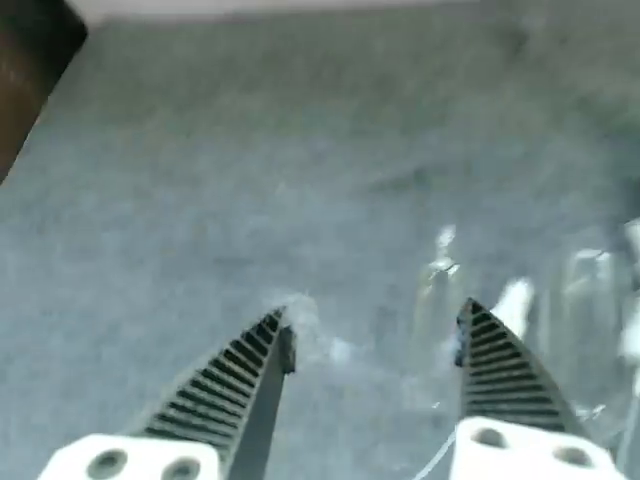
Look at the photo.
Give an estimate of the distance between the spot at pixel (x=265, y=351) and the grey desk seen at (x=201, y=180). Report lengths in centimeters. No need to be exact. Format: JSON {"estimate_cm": 29}
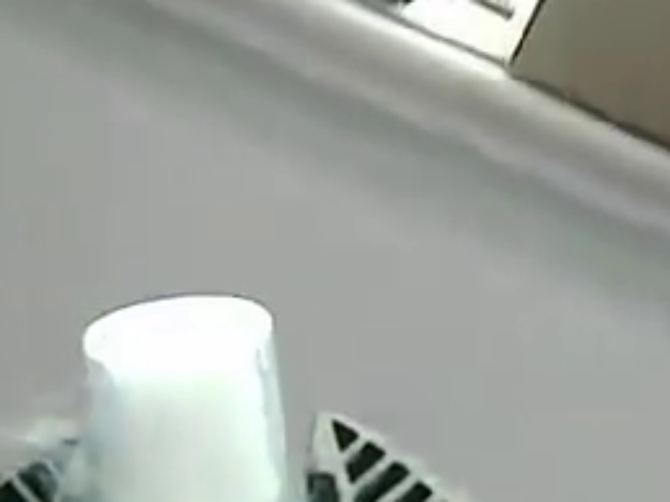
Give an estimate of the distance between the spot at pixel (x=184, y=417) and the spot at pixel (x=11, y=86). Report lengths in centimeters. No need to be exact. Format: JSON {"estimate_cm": 38}
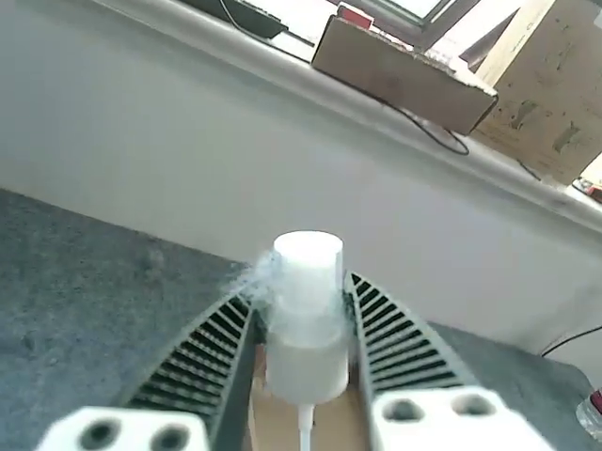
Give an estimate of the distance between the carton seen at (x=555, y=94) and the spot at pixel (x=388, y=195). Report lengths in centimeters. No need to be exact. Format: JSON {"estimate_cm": 21}
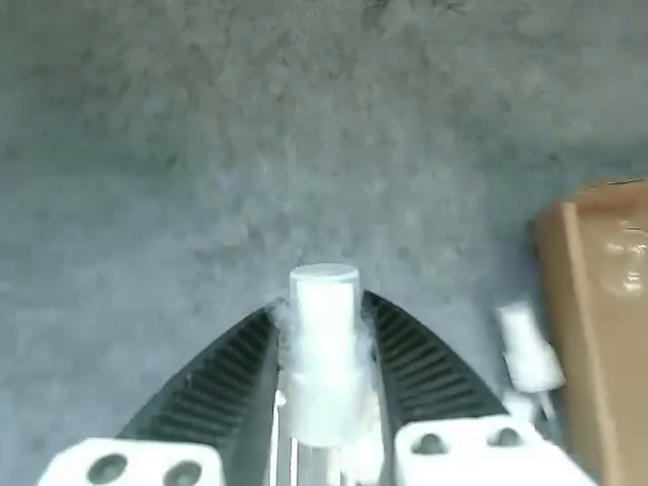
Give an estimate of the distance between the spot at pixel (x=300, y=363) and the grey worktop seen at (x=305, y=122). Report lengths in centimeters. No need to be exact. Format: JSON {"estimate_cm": 15}
